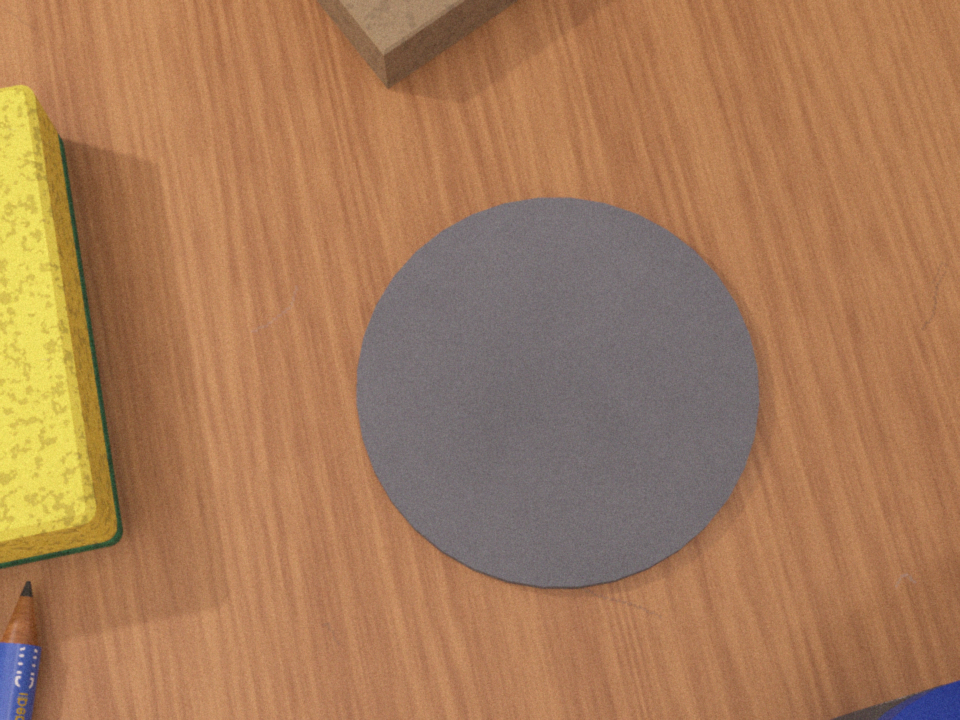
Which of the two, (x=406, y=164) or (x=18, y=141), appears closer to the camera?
(x=18, y=141)

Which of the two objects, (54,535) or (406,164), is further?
(406,164)

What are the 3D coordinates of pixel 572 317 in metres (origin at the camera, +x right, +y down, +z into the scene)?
(0.024, -0.011, 0.421)

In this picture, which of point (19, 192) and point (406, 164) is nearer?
point (19, 192)

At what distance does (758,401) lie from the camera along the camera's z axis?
1.363 ft

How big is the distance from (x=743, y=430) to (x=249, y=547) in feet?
0.414

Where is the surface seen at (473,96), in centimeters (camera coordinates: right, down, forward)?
(-0.2, -7.0, 44.2)

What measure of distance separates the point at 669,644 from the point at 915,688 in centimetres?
6.0

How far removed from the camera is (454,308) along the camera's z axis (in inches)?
16.61

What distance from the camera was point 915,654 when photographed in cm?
40.2

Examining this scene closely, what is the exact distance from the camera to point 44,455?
381 mm

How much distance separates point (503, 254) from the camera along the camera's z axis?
1.397 feet

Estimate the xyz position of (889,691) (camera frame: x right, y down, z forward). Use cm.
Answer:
(9.9, 8.0, 40.0)

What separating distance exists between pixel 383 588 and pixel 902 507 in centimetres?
13.1

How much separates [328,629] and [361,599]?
1.1 cm

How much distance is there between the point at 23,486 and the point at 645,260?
164mm

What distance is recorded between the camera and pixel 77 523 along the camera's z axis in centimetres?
37.9

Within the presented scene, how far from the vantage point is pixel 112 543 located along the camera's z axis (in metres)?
0.406

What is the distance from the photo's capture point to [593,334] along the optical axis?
42.0 cm

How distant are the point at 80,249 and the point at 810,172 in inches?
7.57

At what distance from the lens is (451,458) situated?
411mm
